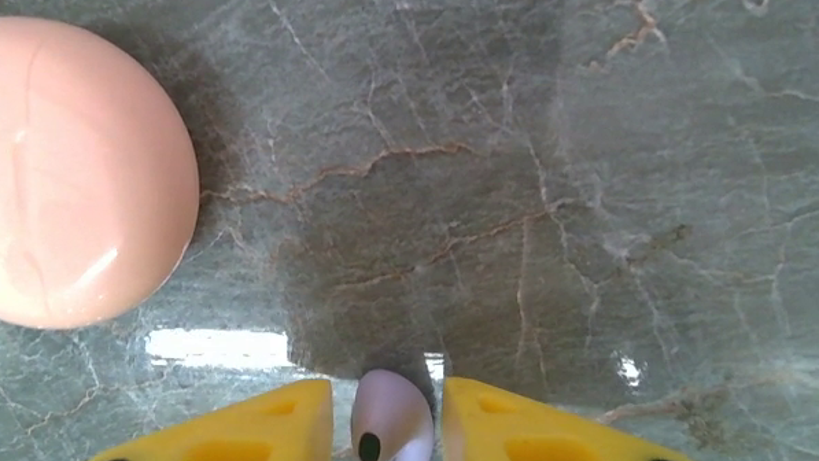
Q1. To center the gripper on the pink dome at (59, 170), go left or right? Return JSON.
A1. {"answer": "left"}

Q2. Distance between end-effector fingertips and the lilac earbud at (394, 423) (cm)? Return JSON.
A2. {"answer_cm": 0.4}

